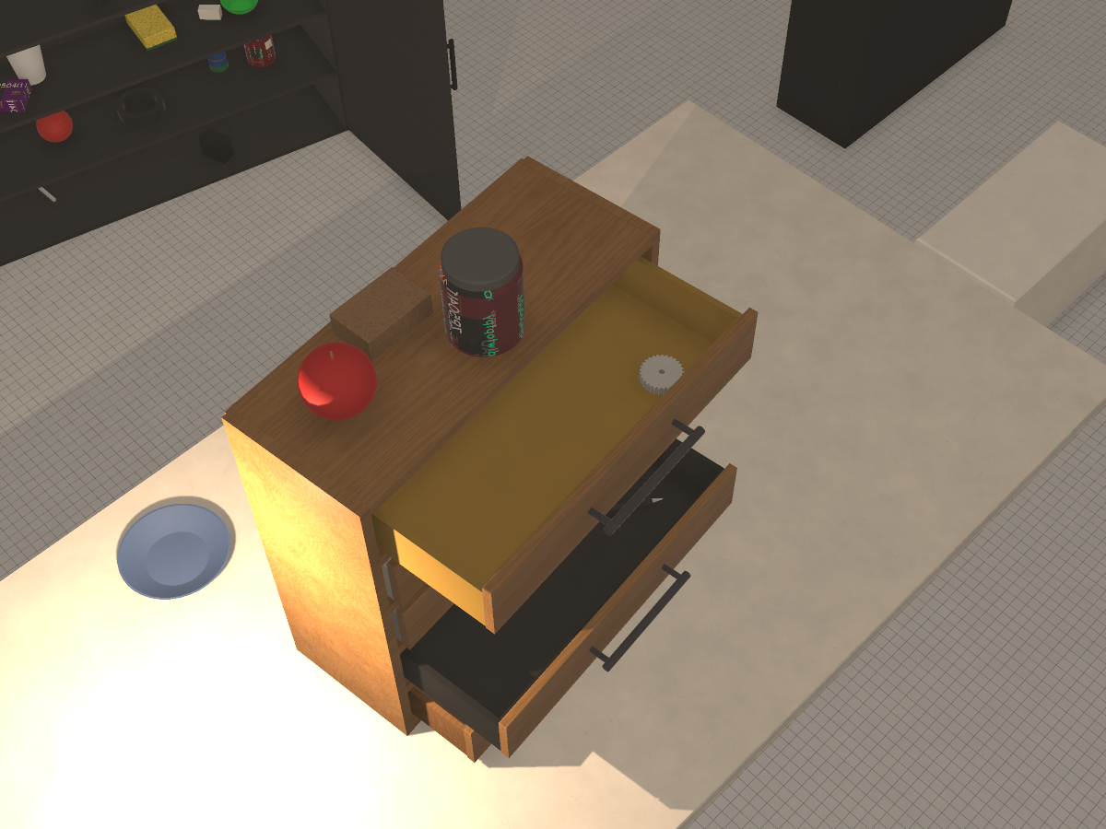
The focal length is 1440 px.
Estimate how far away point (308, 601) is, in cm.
175.2
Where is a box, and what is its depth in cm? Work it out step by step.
Location: (382, 313)
Edge pixels: (362, 289), (401, 337)
Apparent size = √((401 - 362)² + (337 - 289)²) = 62 px
True size ≈ 7.0 cm
Distance from the camera = focal length · true size / apparent size = 1440 · 7.0 / 62 = 162.6 cm
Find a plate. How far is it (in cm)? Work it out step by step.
Location: (173, 551)
Edge pixels: (118, 551), (229, 551)
Apparent size = 229 - 118 = 111 px
True size ≈ 15.4 cm
Distance from the camera = focal length · true size / apparent size = 1440 · 15.4 / 111 = 199.8 cm
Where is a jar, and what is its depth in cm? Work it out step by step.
Location: (482, 292)
Edge pixels: (479, 227), (484, 356)
Apparent size = √((484 - 479)² + (356 - 227)²) = 129 px
True size ≈ 13.9 cm
Distance from the camera = focal length · true size / apparent size = 1440 · 13.9 / 129 = 155.2 cm
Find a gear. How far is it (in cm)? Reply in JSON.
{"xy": [660, 373], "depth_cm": 167.0}
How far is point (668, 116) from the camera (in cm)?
256.5
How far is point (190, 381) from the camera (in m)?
3.018
